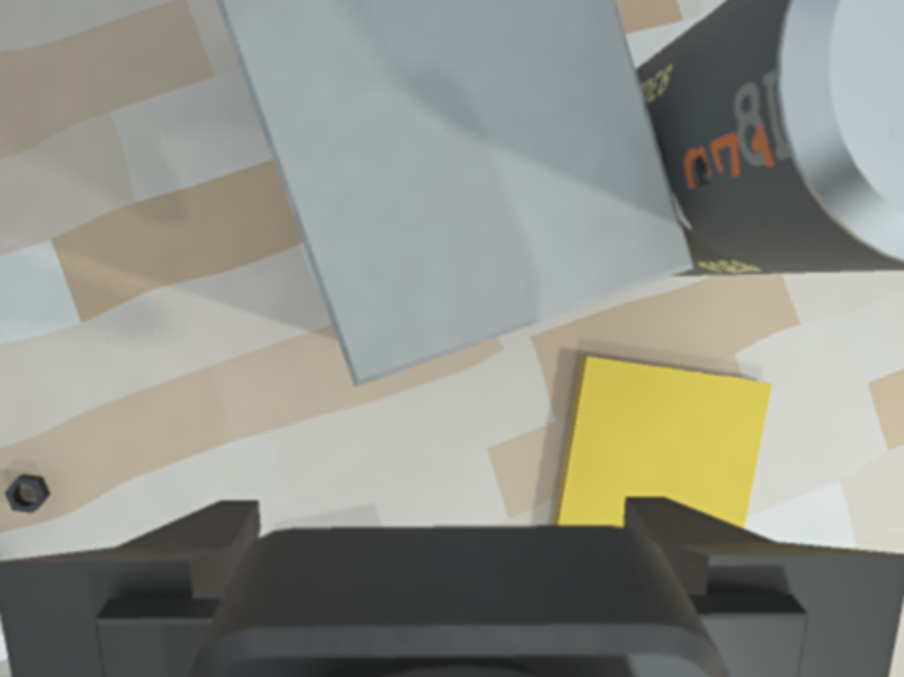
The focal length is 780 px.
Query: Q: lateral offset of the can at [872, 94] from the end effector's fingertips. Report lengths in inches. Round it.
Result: right by 2 inches
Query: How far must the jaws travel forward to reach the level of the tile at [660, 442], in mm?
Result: about 72 millimeters
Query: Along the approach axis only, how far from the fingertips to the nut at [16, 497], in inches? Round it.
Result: about 2 inches
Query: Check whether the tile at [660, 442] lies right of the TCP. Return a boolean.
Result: true
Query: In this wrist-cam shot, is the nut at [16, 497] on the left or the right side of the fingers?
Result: left
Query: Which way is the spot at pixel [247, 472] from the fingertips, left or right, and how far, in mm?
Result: left by 56 millimeters
